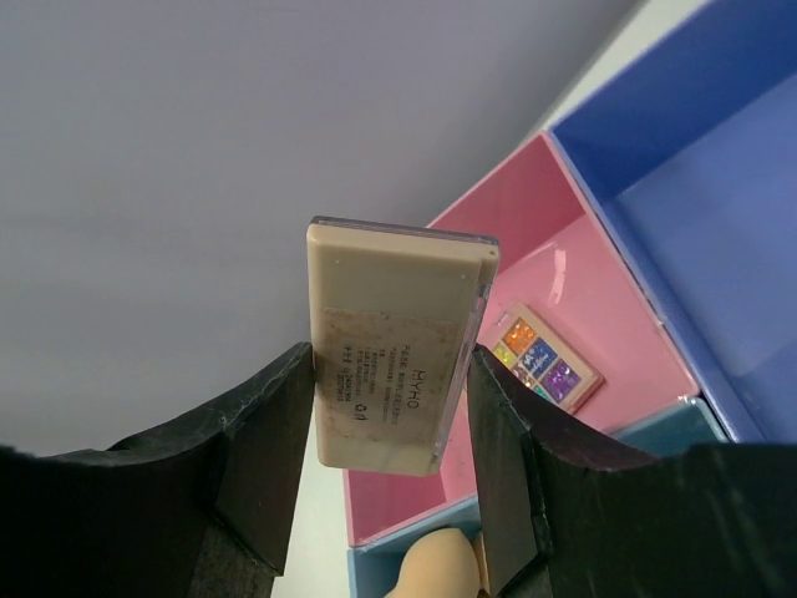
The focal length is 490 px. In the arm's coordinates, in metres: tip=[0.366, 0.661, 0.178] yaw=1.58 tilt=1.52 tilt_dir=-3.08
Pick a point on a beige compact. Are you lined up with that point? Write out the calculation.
Beige compact: pixel (396, 334)
Where the gripper would land if it went straight down: (390, 358)
Offset right in the picture ≈ 0.016 m
Offset up in the picture ≈ -0.004 m
Picture right, in the arm's axes = (cos(yaw), sin(yaw)) = (cos(1.58), sin(1.58)) = (-0.009, 1.000)
Picture up, in the arm's axes = (-sin(yaw), cos(yaw)) = (-1.000, -0.009)
Move = offset right × picture right + offset up × picture up = 0.016 × (-0.009, 1.000) + (-0.004) × (-1.000, -0.009) = (0.004, 0.016) m
Goal = tip + move = (0.366, 0.661) + (0.004, 0.016) = (0.370, 0.677) m
Length of the move = √(0.004² + 0.016²) = 0.016 m
Lined up (within 0.02 m)? 0.016 < 0.02, so yes
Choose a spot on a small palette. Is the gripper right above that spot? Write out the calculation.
Small palette: pixel (538, 363)
Where the gripper would land if it went straight down: (390, 358)
Offset right in the picture ≈ -0.019 m, after correcting for the viewing angle (in raw pixels, the point is right of the landing spot)
Offset up in the picture ≈ 0.057 m
Picture right, in the arm's axes = (cos(yaw), sin(yaw)) = (cos(1.58), sin(1.58)) = (-0.009, 1.000)
Picture up, in the arm's axes = (-sin(yaw), cos(yaw)) = (-1.000, -0.009)
Move = offset right × picture right + offset up × picture up = -0.019 × (-0.009, 1.000) + 0.057 × (-1.000, -0.009) = (-0.057, -0.020) m
Goal = tip + move = (0.366, 0.661) + (-0.057, -0.020) = (0.309, 0.641) m
Length of the move = √((-0.057)² + (-0.020)²) = 0.060 m
Lined up (within 0.02 m)? 0.060 ≥ 0.02, so no
